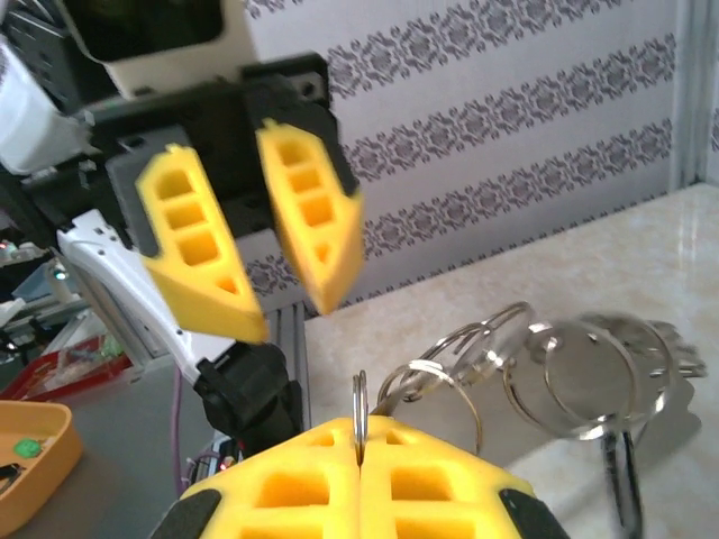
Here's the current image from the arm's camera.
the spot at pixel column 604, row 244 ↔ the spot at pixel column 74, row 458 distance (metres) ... 0.81
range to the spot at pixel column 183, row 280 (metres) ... 0.12
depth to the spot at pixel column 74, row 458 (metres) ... 0.58
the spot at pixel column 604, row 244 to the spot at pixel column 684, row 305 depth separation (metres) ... 0.16
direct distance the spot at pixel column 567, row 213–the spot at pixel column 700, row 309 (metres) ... 0.33
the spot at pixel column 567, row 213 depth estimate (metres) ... 0.80
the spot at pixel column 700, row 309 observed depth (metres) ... 0.50
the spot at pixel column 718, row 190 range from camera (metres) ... 0.70
